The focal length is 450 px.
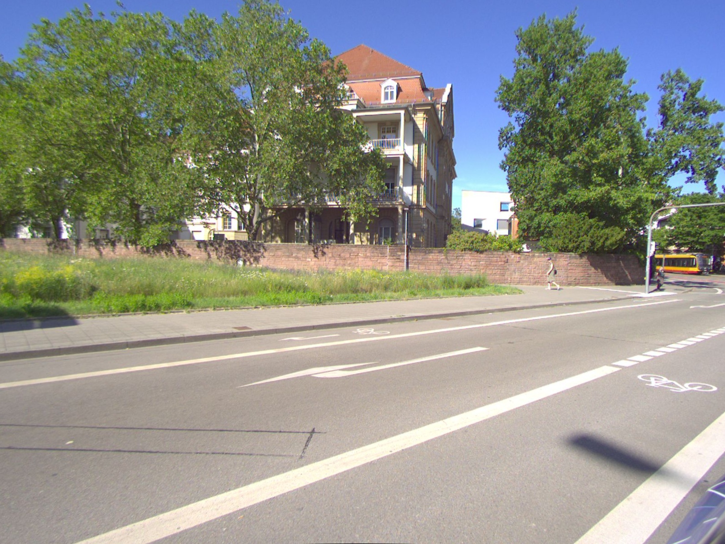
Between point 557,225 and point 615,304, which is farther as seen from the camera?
point 557,225

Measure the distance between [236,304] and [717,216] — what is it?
9014 cm

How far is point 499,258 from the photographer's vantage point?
3030cm

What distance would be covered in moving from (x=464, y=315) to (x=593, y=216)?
23.5m

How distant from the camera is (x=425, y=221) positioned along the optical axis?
42.0 metres

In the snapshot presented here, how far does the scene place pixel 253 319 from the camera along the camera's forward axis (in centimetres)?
1074

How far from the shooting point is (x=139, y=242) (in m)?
32.9

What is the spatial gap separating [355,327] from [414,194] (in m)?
32.8

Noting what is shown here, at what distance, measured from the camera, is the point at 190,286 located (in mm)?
13548

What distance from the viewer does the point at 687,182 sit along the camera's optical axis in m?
31.5

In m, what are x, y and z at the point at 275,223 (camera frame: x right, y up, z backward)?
(-8.86, 4.75, -45.92)

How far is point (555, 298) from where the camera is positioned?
19.5 metres

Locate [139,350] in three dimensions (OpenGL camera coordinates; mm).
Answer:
(-3840, -1297, -7757)

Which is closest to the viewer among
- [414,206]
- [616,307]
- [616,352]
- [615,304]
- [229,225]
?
[616,352]

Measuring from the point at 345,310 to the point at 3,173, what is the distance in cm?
3412

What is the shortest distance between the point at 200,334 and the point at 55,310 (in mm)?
3743

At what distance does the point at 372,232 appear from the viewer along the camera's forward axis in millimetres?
43332

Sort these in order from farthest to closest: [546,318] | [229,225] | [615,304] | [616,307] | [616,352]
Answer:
[229,225] > [615,304] > [616,307] > [546,318] > [616,352]

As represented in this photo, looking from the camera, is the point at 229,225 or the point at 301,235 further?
the point at 229,225

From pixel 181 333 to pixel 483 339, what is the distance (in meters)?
6.07

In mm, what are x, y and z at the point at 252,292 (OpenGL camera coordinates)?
(-3591, -648, -14702)

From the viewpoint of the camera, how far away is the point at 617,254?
112ft

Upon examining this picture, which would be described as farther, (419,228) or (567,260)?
(419,228)
